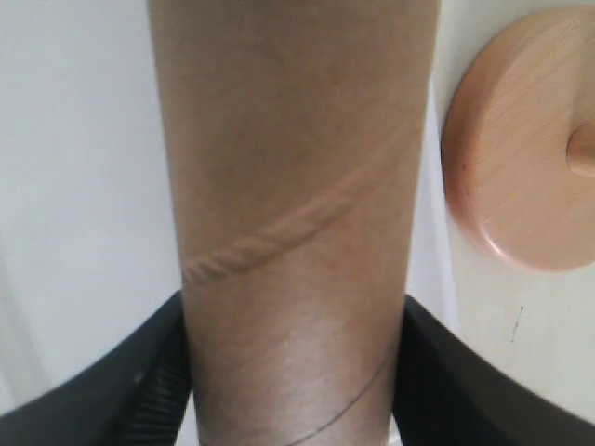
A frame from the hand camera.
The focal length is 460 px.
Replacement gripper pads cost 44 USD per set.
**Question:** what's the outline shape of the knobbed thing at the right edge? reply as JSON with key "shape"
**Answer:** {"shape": "round"}

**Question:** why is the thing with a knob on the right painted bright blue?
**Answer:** It isn't blue, it's light brown

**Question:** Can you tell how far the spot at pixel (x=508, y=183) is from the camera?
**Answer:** 217 millimeters

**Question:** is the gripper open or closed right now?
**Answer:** Open, around the brown cylinder

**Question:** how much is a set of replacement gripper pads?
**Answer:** A set of replacement gripper pads costs 44 USD.

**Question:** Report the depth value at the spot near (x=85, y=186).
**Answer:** 179 millimeters

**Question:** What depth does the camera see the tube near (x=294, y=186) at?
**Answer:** 75 millimeters

